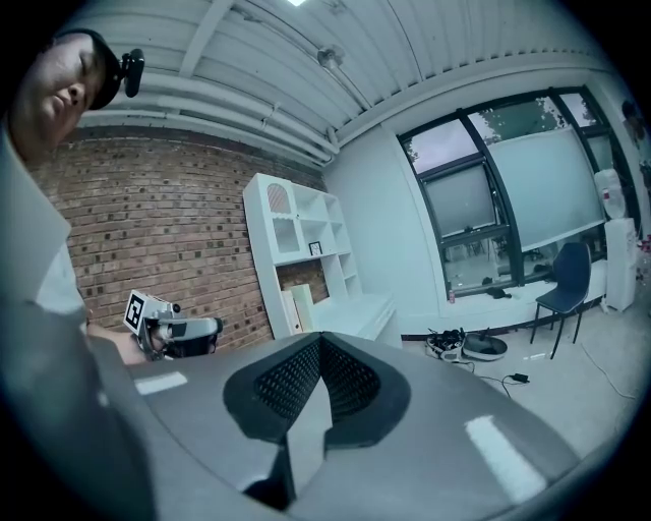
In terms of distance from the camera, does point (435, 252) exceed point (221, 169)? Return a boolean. true
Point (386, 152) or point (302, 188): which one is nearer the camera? point (302, 188)
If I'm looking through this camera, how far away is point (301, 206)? roughly 1.5 meters
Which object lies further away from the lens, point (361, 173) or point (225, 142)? point (361, 173)
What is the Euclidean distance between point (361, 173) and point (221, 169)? roughly 1.5 meters
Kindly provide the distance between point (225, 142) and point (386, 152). roughly 1.7 meters
